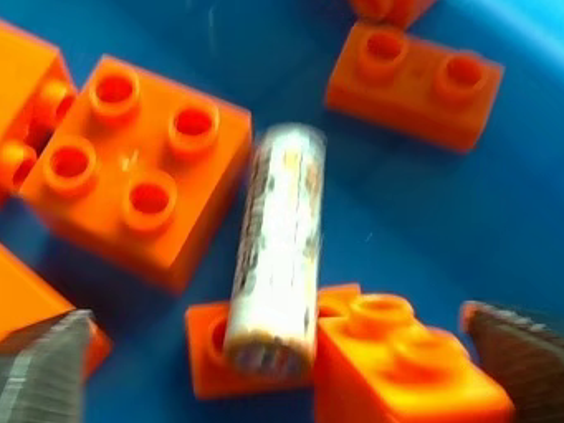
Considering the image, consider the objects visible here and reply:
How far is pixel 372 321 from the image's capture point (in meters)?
0.096

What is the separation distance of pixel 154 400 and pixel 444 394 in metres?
0.053

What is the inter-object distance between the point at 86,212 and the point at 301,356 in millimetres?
43

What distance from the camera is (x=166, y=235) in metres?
0.109

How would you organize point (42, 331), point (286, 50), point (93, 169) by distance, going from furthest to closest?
point (286, 50)
point (93, 169)
point (42, 331)

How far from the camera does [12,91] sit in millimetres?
117

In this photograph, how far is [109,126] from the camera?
0.115 m

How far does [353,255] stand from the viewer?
0.125m

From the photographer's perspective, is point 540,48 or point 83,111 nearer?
point 83,111

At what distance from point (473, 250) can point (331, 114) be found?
39mm

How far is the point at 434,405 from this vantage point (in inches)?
3.09

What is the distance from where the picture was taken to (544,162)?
13.6 cm

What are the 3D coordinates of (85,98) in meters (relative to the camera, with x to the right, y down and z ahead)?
(-0.035, -0.020, 0.117)

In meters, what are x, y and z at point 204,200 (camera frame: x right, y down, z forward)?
(-0.013, -0.002, 0.112)

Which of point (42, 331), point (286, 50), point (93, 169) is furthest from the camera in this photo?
point (286, 50)

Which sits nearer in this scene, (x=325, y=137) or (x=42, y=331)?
(x=42, y=331)

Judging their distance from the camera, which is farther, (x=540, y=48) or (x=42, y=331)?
(x=540, y=48)

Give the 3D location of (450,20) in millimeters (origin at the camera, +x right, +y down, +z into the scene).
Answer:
(35, -40, 148)

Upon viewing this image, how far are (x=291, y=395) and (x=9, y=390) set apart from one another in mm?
59

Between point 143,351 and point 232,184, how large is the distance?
0.115ft

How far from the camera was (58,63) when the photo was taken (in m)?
0.122

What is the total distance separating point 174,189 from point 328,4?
0.215 ft

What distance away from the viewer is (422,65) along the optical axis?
136mm
